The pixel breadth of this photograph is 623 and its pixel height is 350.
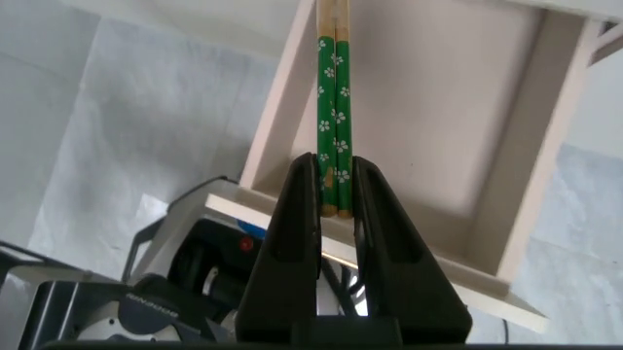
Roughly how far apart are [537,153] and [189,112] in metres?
0.944

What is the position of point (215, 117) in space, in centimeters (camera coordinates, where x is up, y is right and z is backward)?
(18.5, -29.9, -100.6)

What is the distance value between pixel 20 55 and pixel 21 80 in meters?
0.069

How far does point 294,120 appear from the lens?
0.517 meters

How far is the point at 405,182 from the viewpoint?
0.543 meters

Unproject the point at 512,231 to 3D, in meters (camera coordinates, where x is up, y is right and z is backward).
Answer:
(-0.069, 0.247, -0.383)

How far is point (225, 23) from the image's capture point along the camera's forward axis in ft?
1.998

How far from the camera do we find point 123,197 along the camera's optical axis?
1099mm

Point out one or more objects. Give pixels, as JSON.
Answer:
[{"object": "chopsticks", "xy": [332, 107]}]

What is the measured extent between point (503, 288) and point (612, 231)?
67.1cm

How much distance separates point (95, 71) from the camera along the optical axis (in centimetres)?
107.8

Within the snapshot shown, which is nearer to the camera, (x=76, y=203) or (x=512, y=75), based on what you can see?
(x=512, y=75)

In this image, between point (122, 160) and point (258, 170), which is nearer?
point (258, 170)

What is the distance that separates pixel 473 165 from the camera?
517 mm

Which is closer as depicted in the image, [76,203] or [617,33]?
[617,33]

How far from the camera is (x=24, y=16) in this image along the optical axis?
0.854 m

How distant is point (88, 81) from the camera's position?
107.3cm

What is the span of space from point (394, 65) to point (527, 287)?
70.5cm
